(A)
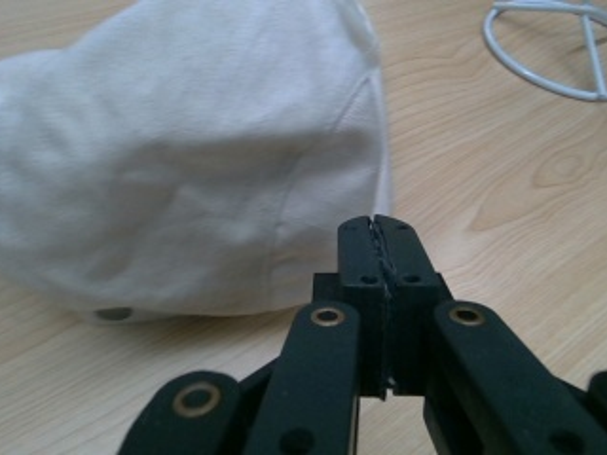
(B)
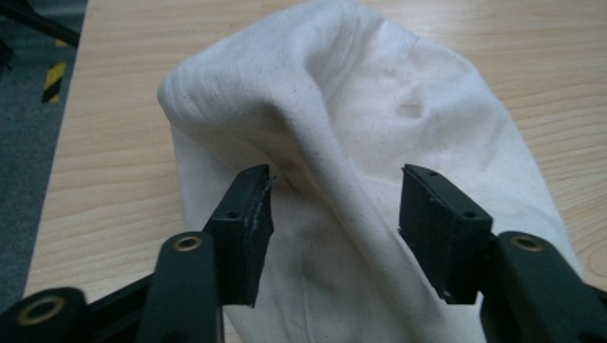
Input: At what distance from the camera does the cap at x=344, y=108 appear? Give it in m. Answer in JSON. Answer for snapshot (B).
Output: {"estimate_m": 0.212}
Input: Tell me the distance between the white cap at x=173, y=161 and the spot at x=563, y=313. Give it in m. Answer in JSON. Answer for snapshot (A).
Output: {"estimate_m": 0.185}
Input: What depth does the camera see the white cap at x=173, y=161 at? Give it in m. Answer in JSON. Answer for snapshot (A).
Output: {"estimate_m": 0.122}
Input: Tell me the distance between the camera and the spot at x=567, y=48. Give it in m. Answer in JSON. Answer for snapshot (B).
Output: {"estimate_m": 0.287}
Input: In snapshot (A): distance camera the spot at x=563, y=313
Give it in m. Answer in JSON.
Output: {"estimate_m": 0.188}
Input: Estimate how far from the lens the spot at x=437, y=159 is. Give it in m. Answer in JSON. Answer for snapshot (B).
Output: {"estimate_m": 0.205}
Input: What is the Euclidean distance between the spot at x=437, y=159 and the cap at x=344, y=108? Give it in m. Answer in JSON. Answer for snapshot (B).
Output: {"estimate_m": 0.071}
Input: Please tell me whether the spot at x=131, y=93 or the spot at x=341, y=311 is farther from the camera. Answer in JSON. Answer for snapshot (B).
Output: {"estimate": "spot at x=131, y=93"}
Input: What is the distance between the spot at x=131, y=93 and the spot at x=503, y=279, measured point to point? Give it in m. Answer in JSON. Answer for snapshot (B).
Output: {"estimate_m": 0.259}
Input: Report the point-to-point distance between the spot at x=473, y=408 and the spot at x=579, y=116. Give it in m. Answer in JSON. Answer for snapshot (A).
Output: {"estimate_m": 0.291}
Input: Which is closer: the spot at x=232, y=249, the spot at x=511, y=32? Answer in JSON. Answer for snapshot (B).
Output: {"estimate": "spot at x=232, y=249"}
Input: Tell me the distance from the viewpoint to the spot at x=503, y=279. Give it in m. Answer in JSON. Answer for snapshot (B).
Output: {"estimate_m": 0.061}
